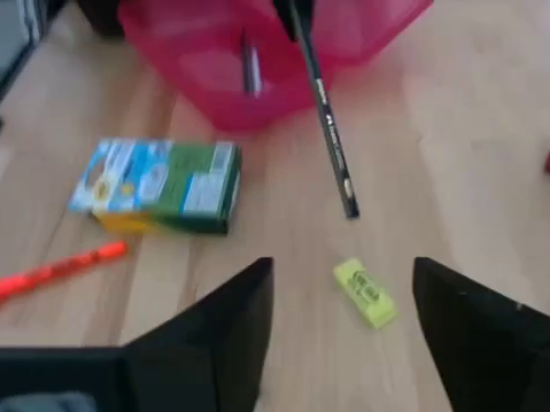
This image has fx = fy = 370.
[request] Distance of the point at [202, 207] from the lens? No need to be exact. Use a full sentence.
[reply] The photo places the point at [202, 207] at a depth of 0.27 m.
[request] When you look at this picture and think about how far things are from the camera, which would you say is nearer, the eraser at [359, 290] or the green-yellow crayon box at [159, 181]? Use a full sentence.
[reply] Of the two, the eraser at [359, 290] and the green-yellow crayon box at [159, 181], the one nearest the camera is the eraser.
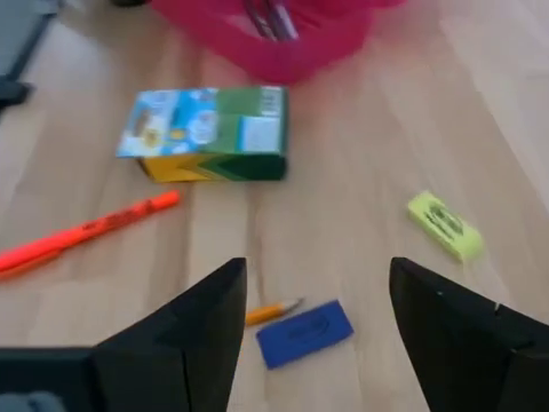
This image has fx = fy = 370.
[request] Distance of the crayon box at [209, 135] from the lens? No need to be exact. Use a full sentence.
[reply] The photo places the crayon box at [209, 135] at a depth of 0.26 m.
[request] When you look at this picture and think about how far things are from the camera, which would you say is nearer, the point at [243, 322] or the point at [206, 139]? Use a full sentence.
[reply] Of the two, the point at [243, 322] and the point at [206, 139], the one nearest the camera is the point at [243, 322].
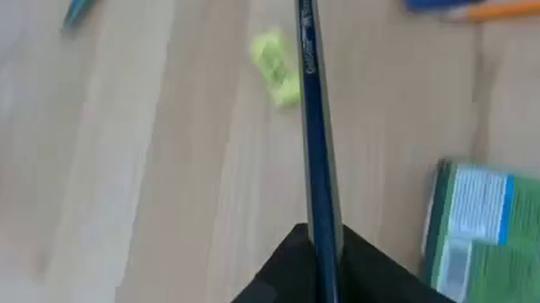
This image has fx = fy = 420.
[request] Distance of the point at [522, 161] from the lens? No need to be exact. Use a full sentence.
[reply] The photo places the point at [522, 161] at a depth of 0.22 m.
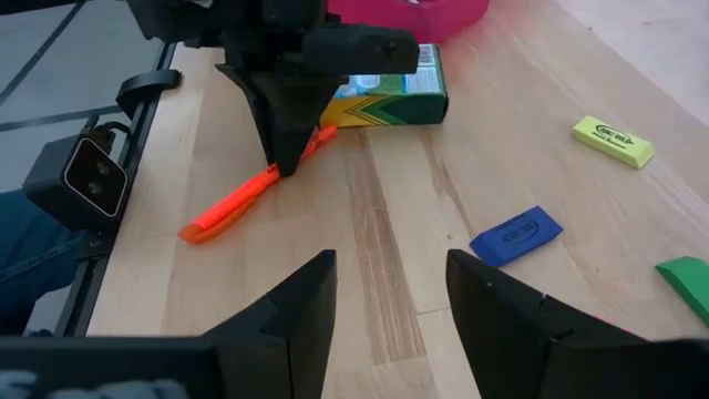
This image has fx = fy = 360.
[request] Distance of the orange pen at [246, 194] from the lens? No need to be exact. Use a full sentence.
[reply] The photo places the orange pen at [246, 194] at a depth of 0.24 m.
